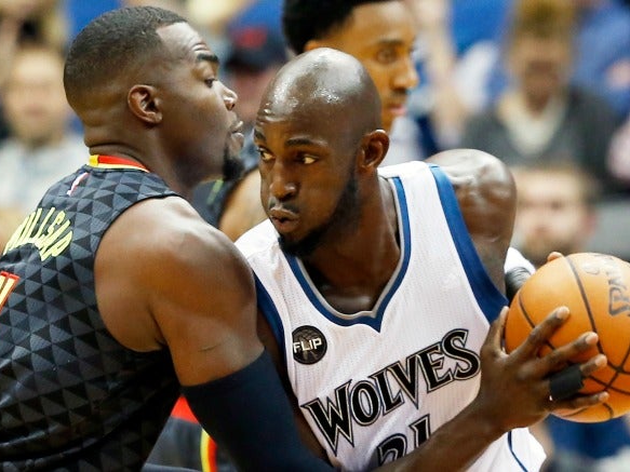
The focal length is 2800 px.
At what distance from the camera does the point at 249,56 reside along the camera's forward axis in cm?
1424

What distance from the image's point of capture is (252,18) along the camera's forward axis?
1784cm

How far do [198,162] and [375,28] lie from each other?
2405 millimetres

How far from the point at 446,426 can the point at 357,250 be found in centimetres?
62

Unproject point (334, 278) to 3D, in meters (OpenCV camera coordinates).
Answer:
(0.06, 0.12, 8.02)

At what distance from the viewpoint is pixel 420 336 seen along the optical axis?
795 cm

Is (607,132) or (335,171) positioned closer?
(335,171)

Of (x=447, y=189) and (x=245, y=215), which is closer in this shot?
(x=447, y=189)

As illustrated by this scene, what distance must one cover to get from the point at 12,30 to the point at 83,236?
10489mm

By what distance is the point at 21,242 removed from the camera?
784 centimetres

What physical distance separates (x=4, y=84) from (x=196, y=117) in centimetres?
979

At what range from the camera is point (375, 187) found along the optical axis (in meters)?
7.91

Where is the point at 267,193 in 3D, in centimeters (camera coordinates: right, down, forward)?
(-13, -11, 751)

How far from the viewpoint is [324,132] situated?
7.47 meters

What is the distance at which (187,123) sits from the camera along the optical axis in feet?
26.1

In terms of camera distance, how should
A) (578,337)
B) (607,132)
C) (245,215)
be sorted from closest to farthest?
(578,337) < (245,215) < (607,132)

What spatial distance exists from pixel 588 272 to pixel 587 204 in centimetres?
789

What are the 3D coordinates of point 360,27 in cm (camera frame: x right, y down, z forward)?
(17, -77, 1039)

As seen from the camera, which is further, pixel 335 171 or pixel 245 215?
pixel 245 215

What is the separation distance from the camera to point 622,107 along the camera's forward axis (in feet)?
53.7

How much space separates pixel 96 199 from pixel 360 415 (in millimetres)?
1033

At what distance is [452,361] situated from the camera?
26.2 ft

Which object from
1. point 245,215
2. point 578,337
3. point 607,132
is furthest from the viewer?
point 607,132
